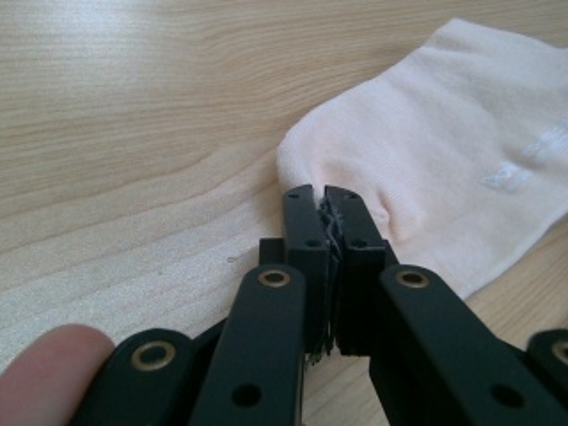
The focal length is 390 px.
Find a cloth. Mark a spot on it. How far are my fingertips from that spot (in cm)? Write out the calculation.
Where the fingertips would meet: pixel (313, 238), depth ~ 11.4 cm
Cloth: pixel (478, 137), depth ~ 16.7 cm
Ahead = object depth - fingertip depth = 16.7 - 11.4 = 5.3 cm
Right of the fingertips ~ 7.6 cm
Down from the fingertips ~ -4.0 cm
Straight-line distance = sqrt(ahead**2 + right**2 + down**2) = sqrt(5.3**2 + 7.6**2 + (-4.0)**2) = 10.1 cm
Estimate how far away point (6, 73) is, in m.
0.11
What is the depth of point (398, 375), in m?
0.07
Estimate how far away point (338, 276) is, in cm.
8.2
